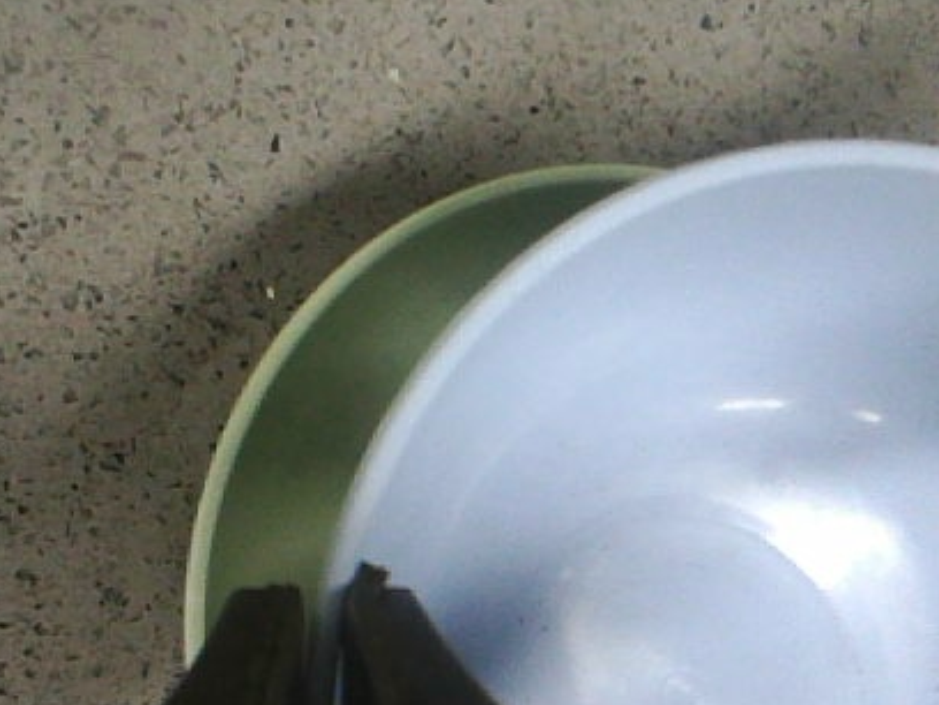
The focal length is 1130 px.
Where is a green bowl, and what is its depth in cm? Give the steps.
Position in the image: (314, 399)
Opposite edges: (185, 614), (526, 174)
Apparent size = sqrt((526 - 185)^2 + (614 - 174)^2) = 557 px
True size: about 7.7 cm
Distance = focal length * true size / apparent size = 1130 * 7.7 / 557 = 15.6 cm
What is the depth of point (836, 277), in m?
0.144
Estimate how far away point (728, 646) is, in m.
0.165
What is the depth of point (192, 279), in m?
0.212
